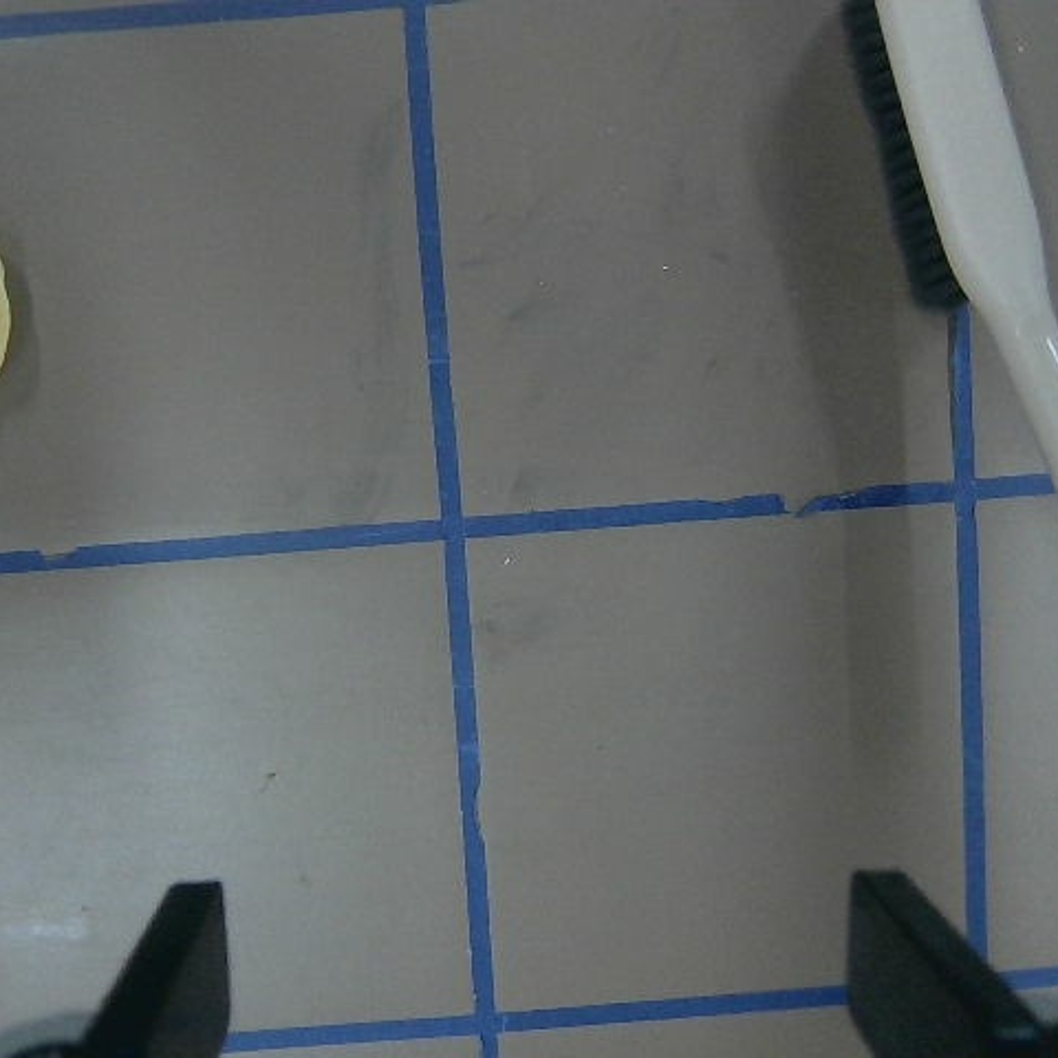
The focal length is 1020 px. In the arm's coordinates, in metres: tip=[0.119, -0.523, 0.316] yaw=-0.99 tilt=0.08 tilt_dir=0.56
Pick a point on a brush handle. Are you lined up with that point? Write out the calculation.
Brush handle: pixel (940, 42)
Going straight down, the gripper lands at: (485, 644)
Offset right in the image ≈ 0.184 m
Offset up in the image ≈ 0.245 m
Image right, in the arm's axes = (cos(yaw), sin(yaw)) = (cos(-0.99), sin(-0.99)) = (0.549, -0.836)
Image up, in the arm's axes = (-sin(yaw), cos(yaw)) = (0.836, 0.549)
Move = offset right * image right + offset up * image up = 0.184 * (0.549, -0.836) + 0.245 * (0.836, 0.549) = (0.306, -0.019) m
Goal = tip + move = (0.119, -0.523) + (0.306, -0.019) = (0.425, -0.542) m
Distance to move = sqrt(0.306^2 + (-0.019)^2) = 0.307 m
Lined up (within 0.02 m)? 0.307 >= 0.02, so no
